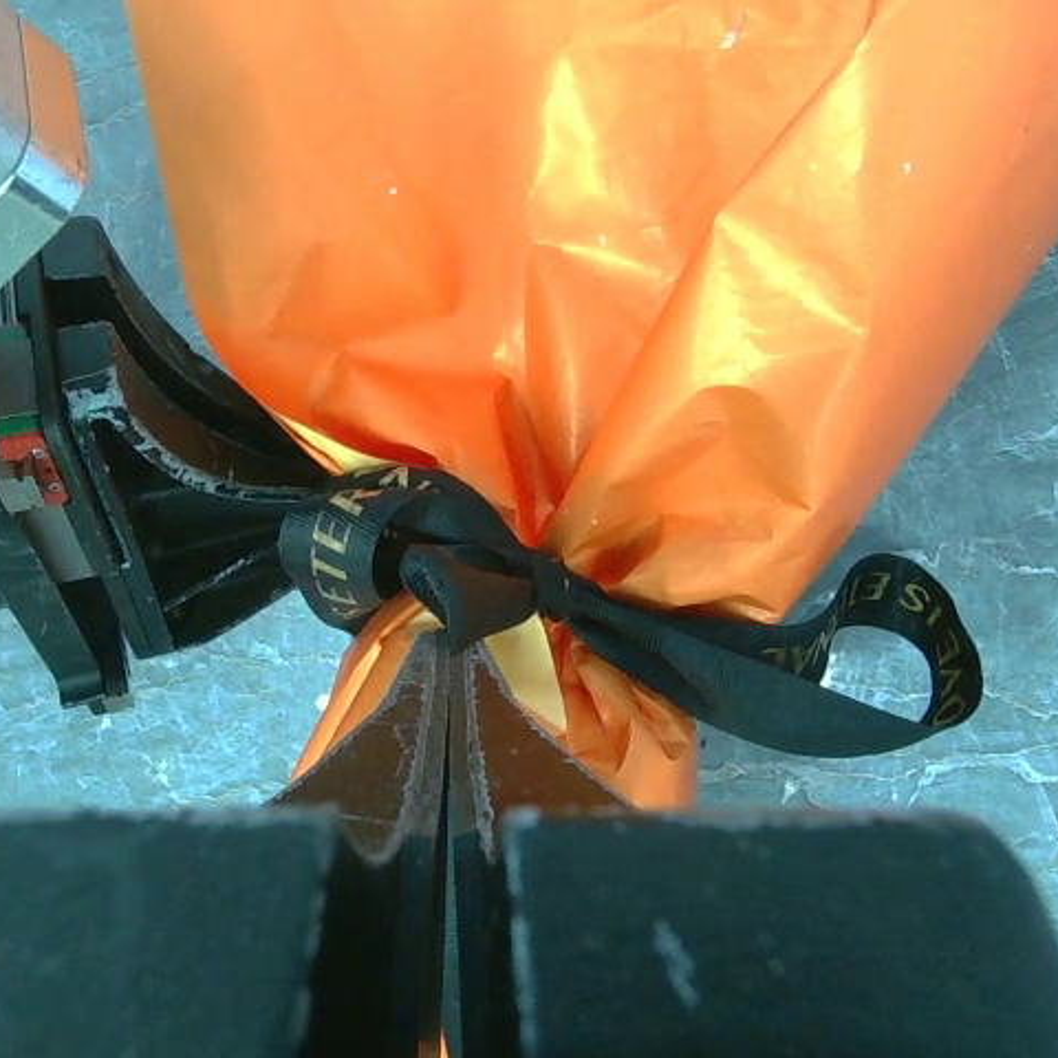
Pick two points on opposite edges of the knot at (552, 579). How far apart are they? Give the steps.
Physical size ≈ 1.3 cm
Edges: (552, 556), (552, 620)
Apparent size = 620 - 556 = 64 px
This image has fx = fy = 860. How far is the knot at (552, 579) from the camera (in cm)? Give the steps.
Distance = focal length · physical size / apparent size = 860 · 1.3 / 64 = 17.5 cm
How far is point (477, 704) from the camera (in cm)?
10.7
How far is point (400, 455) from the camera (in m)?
0.204
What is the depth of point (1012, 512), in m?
0.236
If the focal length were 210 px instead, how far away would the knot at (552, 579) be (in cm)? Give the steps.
Distance = focal length · physical size / apparent size = 210 · 1.3 / 64 = 4.3 cm
